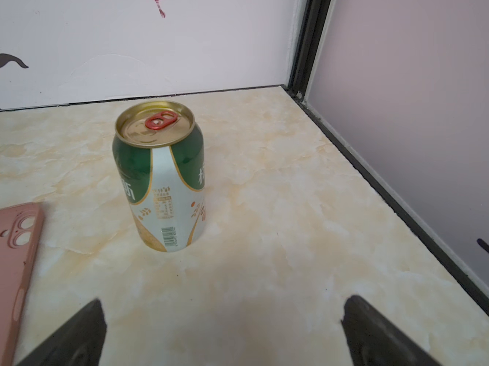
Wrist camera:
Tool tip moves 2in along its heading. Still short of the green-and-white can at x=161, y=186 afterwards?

Yes.

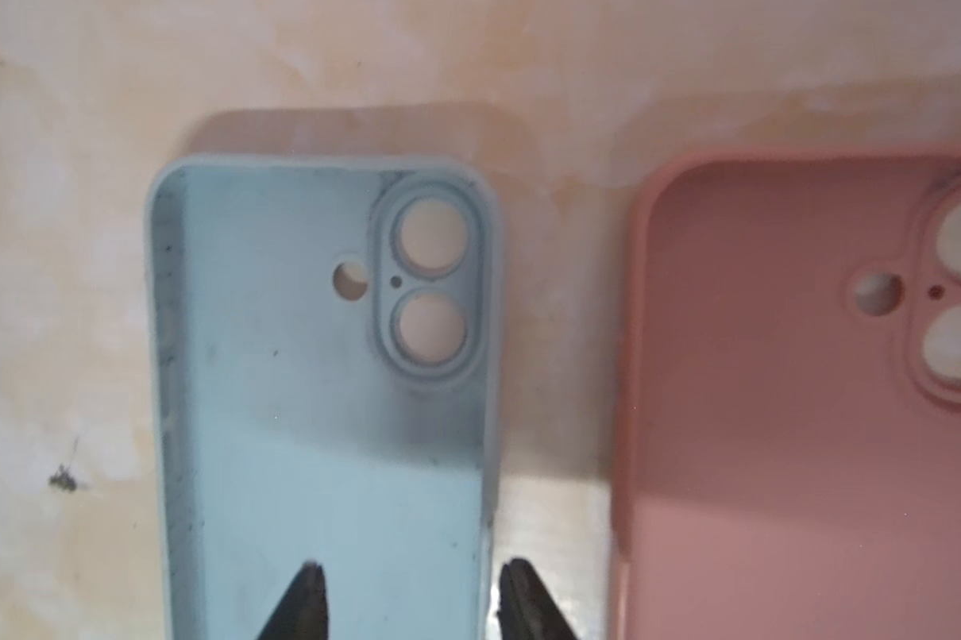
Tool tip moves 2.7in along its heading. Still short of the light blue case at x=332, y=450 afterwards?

No.

